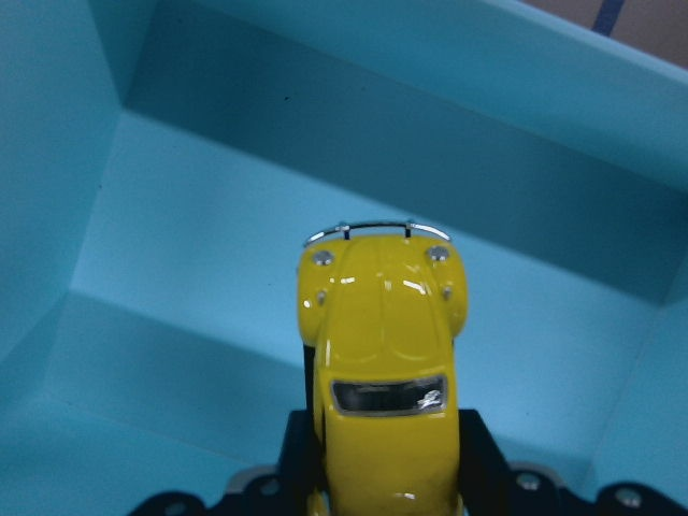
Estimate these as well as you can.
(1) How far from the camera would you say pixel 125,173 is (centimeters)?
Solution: 25.3 centimetres or so.
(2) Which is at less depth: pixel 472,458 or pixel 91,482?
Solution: Pixel 472,458 is the nearer one.
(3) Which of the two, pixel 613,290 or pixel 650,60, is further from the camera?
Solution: Farther: pixel 613,290
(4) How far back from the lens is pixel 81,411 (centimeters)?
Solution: Its depth is about 26.8 centimetres.
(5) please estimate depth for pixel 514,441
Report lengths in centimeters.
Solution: 27.6 centimetres, roughly.
